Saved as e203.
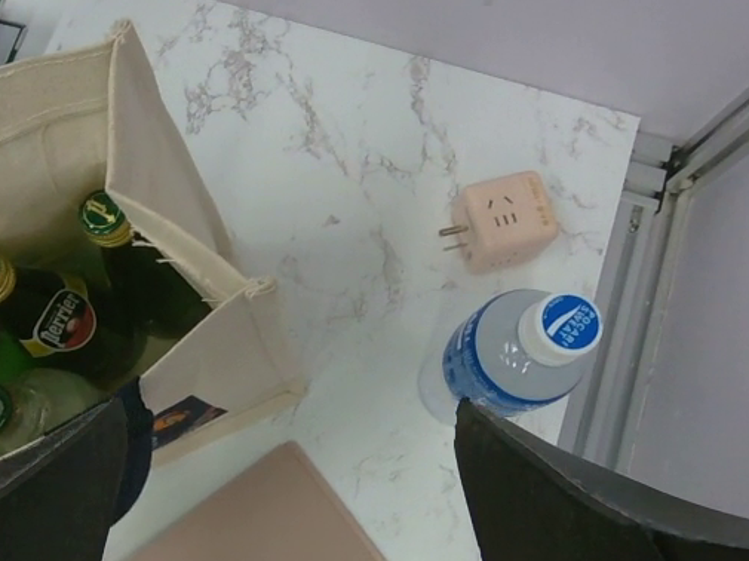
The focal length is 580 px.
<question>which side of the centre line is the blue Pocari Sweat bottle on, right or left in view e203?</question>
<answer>Right.</answer>
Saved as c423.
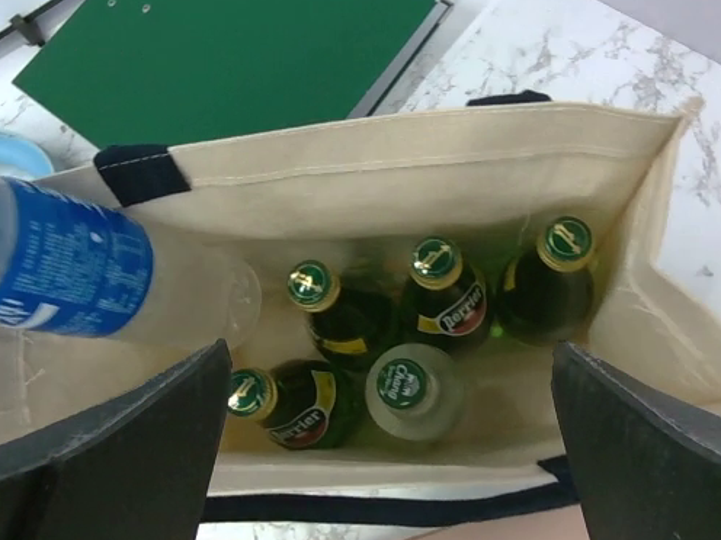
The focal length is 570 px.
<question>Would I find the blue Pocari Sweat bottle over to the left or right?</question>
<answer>Left.</answer>
